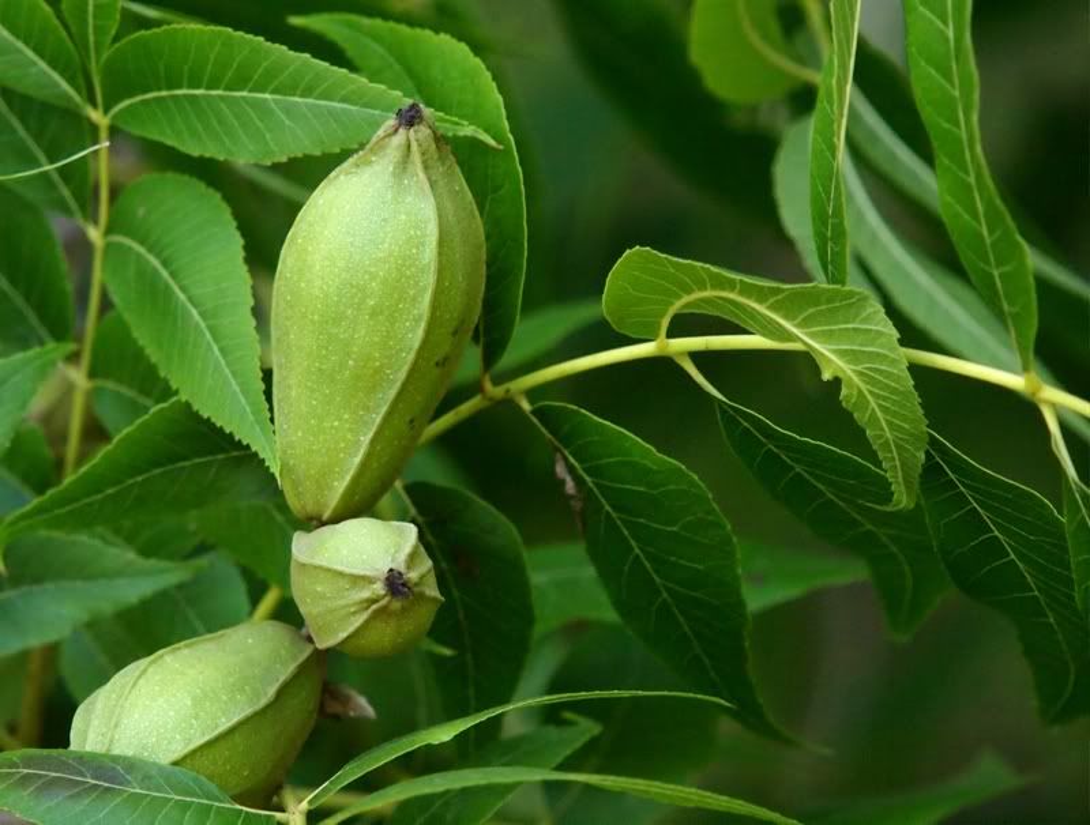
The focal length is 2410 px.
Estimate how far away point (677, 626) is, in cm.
30.8
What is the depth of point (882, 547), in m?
0.315
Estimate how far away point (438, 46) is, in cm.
30.9
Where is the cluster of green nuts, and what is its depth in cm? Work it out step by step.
Location: (333, 463)
Edges: (218, 784), (436, 136)
Span in the image = √((436 − 218)² + (784 − 136)²) = 684 px
Actual span ≈ 8.0 cm
Depth = focal length × actual span ÷ span in the image = 2410 × 8.0 ÷ 684 = 28.2 cm
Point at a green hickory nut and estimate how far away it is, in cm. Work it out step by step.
Location: (374, 316)
Edges: (320, 520), (423, 112)
Span in the image = √((423 − 320)² + (520 − 112)²) = 421 px
Actual span ≈ 5.0 cm
Depth = focal length × actual span ÷ span in the image = 2410 × 5.0 ÷ 421 = 28.6 cm
